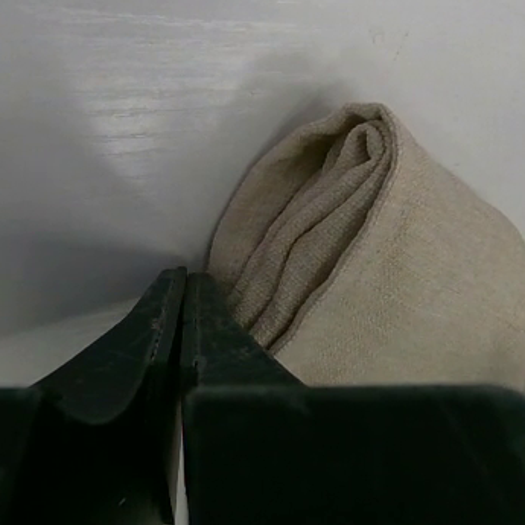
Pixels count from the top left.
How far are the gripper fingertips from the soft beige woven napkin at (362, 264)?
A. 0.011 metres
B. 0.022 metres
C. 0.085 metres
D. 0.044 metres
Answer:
D.
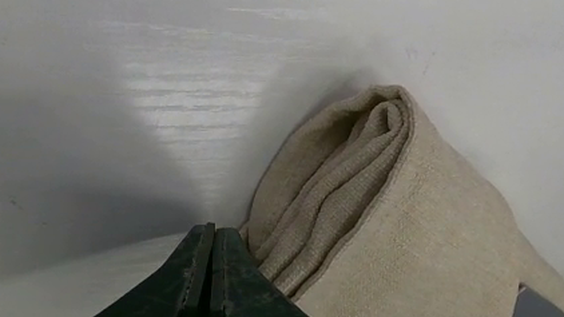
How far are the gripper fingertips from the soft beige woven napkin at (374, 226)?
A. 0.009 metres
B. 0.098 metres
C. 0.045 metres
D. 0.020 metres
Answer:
C.
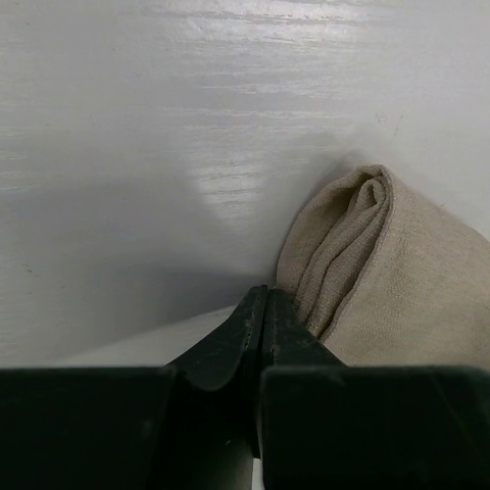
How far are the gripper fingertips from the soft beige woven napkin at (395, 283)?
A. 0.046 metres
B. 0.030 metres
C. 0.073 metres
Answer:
A.
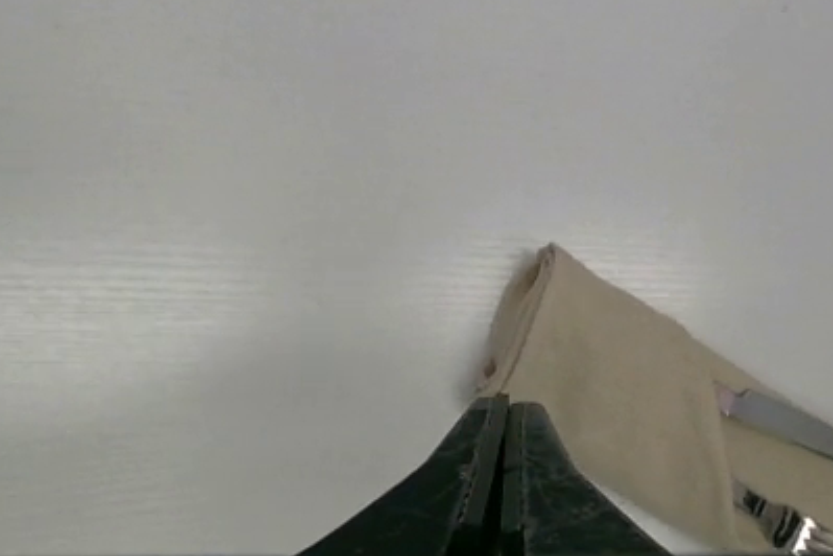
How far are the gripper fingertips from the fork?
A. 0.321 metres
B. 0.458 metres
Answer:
A.
